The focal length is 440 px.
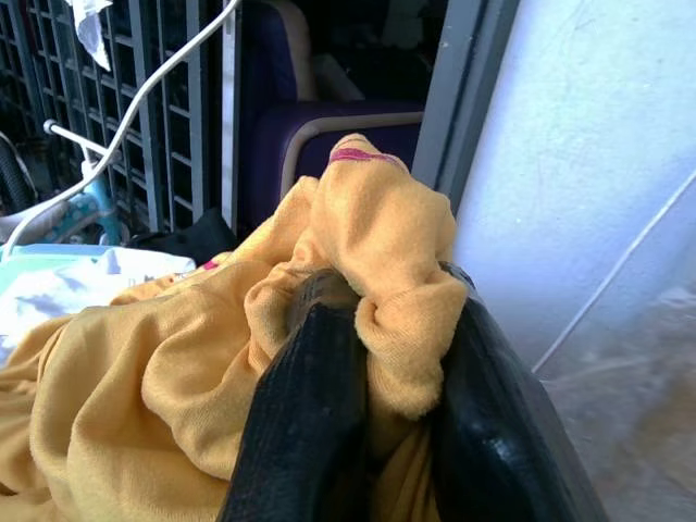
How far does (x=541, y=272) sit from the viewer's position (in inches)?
28.45

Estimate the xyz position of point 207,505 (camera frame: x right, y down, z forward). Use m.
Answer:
(-0.026, 0.045, 0.080)

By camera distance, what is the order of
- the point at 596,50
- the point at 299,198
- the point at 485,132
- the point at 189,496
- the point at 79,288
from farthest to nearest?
the point at 485,132, the point at 596,50, the point at 79,288, the point at 299,198, the point at 189,496

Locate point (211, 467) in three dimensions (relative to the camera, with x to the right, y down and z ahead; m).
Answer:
(-0.025, 0.037, 0.078)

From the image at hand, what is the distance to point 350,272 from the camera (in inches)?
2.83

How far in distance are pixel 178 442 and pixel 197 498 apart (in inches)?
0.49

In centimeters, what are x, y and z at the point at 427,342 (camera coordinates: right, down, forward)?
(1.0, 1.2, 6.1)

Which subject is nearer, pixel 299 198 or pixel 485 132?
pixel 299 198

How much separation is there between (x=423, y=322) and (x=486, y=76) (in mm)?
665

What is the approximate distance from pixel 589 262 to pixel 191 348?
698mm

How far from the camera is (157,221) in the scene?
54.58 inches

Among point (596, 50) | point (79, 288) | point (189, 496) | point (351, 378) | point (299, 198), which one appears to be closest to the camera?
point (351, 378)

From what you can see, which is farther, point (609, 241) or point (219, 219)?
point (609, 241)

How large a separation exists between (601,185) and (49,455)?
0.692 meters

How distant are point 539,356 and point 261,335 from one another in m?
0.764

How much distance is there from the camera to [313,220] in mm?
89

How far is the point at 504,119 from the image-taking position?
2.234 ft

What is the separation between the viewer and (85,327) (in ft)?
0.384

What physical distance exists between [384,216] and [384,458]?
3.6 cm

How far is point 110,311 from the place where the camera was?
4.79 inches

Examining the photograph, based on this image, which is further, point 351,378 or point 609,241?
point 609,241

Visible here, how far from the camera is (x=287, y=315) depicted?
8.7 centimetres

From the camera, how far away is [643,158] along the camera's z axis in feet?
1.922
